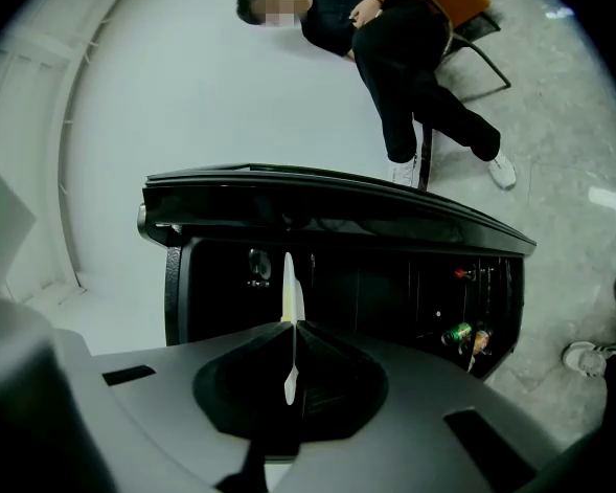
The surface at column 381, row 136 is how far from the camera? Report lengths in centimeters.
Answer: 69.7
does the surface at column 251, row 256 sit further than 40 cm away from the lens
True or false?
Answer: false
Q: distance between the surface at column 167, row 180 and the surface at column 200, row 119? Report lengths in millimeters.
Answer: 822
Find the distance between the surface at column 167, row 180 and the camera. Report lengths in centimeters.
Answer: 9.7
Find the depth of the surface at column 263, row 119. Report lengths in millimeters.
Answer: 607
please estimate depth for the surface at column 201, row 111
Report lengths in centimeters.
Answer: 52.8
